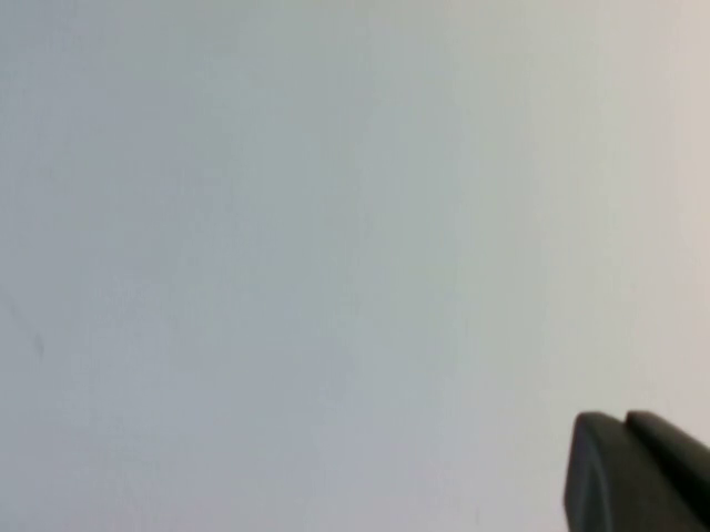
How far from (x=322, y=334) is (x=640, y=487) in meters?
0.395

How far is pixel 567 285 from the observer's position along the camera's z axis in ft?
1.581

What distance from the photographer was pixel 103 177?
1.473 ft

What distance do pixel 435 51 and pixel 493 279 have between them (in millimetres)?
160

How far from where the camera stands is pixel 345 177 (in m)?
0.457

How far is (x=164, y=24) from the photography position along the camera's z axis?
0.428m

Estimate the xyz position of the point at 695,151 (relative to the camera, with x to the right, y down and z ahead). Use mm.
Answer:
(234, -89, 465)

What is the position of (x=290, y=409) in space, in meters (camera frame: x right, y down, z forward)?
(-0.046, 0.094, 0.491)

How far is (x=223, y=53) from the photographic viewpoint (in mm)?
434

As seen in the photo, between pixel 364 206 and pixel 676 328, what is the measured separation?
245 millimetres

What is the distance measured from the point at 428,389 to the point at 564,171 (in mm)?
181

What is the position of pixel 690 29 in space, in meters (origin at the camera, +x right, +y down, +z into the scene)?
(0.221, -0.165, 0.443)

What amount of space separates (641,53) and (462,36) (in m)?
0.120

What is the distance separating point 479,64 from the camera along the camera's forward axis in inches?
17.45

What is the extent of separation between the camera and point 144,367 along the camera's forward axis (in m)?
0.479

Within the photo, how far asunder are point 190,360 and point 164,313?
3.9 centimetres

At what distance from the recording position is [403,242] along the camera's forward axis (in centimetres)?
46.9

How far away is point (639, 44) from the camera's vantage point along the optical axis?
445 millimetres
